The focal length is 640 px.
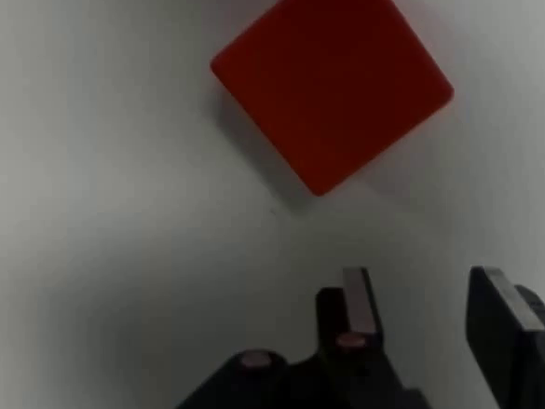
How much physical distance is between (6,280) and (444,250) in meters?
0.173

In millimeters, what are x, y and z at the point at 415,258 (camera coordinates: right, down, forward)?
(55, 21, 243)

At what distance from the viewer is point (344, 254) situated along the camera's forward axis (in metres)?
0.244

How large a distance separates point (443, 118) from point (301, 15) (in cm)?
7.8

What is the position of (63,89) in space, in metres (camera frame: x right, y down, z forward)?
(-0.073, -0.040, 0.230)

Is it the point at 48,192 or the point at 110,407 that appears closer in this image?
the point at 48,192

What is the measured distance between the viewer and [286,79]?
0.178 m

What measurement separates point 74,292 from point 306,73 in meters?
0.139

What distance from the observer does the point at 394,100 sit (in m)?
0.176

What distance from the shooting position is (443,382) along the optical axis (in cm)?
25.9

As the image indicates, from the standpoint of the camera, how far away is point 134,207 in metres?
0.243

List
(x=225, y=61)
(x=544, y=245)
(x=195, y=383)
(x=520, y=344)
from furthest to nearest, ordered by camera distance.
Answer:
(x=195, y=383) > (x=544, y=245) > (x=225, y=61) > (x=520, y=344)

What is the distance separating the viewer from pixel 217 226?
0.243m

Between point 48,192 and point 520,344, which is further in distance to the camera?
point 48,192

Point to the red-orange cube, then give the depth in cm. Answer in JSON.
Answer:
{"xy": [333, 72], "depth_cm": 17.6}

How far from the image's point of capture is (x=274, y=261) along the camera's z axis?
247mm

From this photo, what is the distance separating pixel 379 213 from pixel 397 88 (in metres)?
0.072

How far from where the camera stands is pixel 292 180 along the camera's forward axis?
9.28 inches
